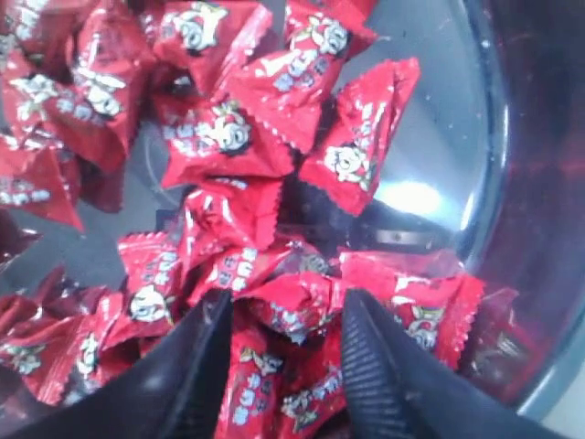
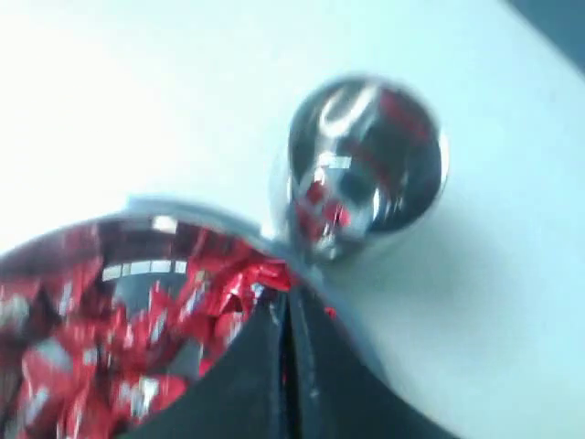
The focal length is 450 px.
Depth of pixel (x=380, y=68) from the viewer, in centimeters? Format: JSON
{"estimate_cm": 27.8}
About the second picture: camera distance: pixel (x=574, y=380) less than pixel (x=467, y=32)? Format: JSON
{"estimate": true}
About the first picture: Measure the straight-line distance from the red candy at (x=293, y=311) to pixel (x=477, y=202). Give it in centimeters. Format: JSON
{"estimate_cm": 6.7}
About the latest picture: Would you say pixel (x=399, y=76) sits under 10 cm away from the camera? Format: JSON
{"estimate": false}
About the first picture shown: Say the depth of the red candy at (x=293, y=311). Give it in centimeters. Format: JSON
{"estimate_cm": 12.9}
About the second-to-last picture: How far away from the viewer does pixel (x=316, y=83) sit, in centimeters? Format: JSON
{"estimate_cm": 12.4}
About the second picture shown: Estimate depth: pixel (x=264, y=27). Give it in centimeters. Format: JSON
{"estimate_cm": 27.8}
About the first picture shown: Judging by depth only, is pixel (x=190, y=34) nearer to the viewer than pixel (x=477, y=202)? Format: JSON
{"estimate": true}
